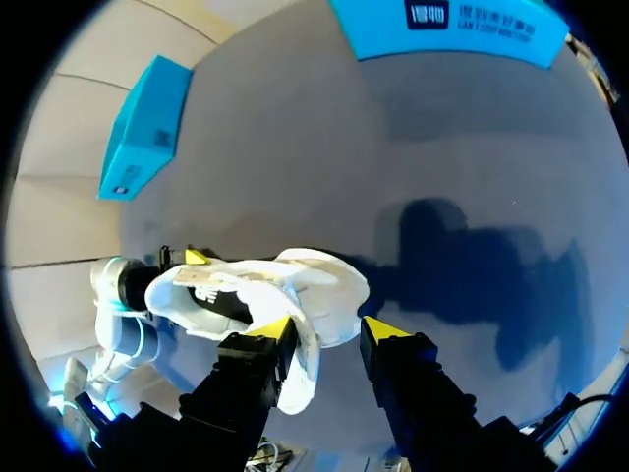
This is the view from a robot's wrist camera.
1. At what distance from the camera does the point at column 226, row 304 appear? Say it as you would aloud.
twenty-four centimetres
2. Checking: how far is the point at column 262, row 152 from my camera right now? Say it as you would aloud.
twenty-five centimetres
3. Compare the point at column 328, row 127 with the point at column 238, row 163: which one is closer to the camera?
the point at column 328, row 127
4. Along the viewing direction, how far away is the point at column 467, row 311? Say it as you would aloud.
eighteen centimetres
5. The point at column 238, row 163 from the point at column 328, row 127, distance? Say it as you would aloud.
fourteen centimetres
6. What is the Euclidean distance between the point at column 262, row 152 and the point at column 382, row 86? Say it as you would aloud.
eighteen centimetres
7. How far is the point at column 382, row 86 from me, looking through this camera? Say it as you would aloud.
nineteen centimetres
